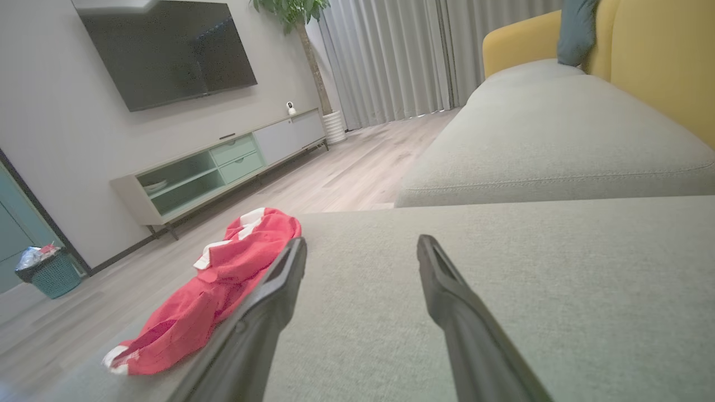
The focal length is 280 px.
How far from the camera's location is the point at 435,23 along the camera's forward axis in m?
3.222

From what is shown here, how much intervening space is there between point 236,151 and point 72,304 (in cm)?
144.3

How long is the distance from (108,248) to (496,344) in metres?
2.438

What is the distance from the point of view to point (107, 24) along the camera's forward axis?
71.89 inches

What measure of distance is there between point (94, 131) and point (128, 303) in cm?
126.6

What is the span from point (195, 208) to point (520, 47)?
282.0 centimetres

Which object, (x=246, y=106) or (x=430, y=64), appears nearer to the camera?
(x=246, y=106)

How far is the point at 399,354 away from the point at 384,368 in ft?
0.049

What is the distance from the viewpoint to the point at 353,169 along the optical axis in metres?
2.210

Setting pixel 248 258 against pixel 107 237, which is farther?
pixel 107 237

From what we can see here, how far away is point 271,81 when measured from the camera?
10.221 feet

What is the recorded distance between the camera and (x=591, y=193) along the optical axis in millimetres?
437

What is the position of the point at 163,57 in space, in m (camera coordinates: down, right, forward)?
(-1.079, -1.461, 2.115)

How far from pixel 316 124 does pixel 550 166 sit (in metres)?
2.889

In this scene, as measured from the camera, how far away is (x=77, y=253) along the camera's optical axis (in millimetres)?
1647

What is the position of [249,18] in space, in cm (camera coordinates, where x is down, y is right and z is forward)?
(-186.0, -110.2, 292.0)

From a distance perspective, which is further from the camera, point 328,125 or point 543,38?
point 328,125

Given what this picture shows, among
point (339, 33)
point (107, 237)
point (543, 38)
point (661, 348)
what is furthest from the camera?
point (339, 33)

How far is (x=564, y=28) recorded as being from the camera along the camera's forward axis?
1.436m

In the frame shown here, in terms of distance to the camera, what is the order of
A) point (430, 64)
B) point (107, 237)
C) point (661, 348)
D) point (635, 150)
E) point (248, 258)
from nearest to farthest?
point (661, 348) → point (248, 258) → point (635, 150) → point (107, 237) → point (430, 64)

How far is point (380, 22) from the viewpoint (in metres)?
3.504

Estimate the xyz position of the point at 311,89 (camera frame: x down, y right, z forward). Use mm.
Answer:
(-1427, -586, 3647)

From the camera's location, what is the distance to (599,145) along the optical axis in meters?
0.476
